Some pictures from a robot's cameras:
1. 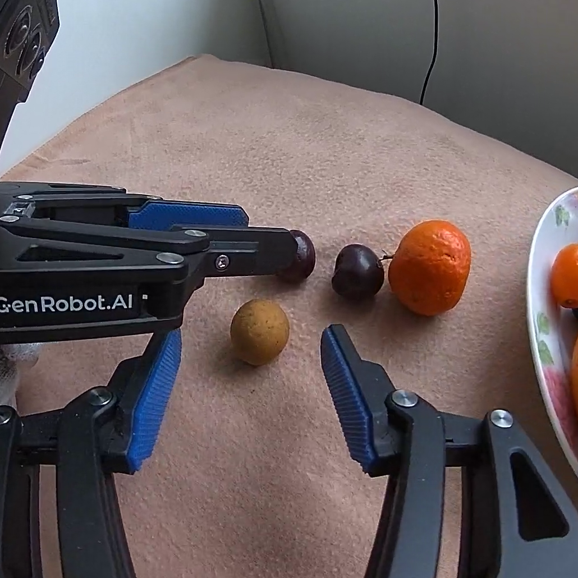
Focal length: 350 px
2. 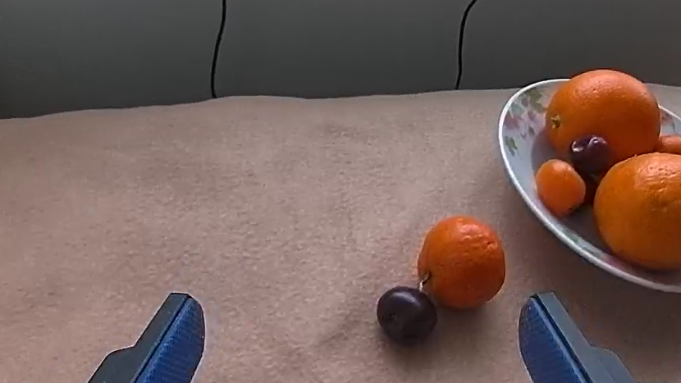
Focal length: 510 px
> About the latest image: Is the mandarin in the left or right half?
right
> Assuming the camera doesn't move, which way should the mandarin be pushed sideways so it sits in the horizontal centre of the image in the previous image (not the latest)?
left
